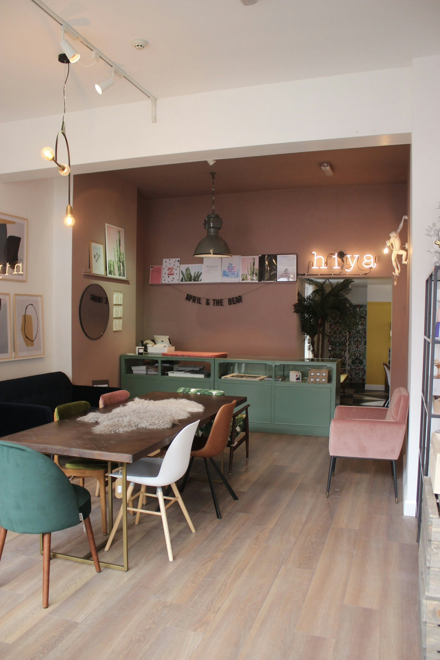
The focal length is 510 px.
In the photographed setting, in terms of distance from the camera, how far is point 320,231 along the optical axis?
24.6ft

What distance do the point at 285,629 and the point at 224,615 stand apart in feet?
1.07

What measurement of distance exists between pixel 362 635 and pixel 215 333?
571 cm

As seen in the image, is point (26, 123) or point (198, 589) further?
point (26, 123)

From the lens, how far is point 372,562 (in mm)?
3252

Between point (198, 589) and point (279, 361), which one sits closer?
point (198, 589)

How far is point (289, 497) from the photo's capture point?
4.37m

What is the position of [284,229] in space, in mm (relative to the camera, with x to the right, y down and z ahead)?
(971, -1517, 7656)

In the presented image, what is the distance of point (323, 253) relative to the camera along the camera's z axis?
747 cm

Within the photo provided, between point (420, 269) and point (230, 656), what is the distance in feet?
9.26

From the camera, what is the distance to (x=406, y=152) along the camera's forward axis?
5887mm

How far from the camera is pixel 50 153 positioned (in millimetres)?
3283

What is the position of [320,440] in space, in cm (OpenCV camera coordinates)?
(126, 138, 634)

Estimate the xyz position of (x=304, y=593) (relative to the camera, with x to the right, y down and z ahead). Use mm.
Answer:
(476, 1492, 2875)

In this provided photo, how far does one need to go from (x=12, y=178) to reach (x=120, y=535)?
11.9ft

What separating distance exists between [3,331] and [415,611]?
4463mm

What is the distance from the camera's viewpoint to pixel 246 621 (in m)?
2.61

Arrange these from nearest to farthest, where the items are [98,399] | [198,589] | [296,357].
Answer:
[198,589]
[98,399]
[296,357]

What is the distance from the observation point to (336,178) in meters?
7.02

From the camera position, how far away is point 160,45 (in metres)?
3.49

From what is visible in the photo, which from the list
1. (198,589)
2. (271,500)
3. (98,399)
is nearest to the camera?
(198,589)

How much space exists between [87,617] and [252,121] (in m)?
3.64

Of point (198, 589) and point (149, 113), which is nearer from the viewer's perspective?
point (198, 589)
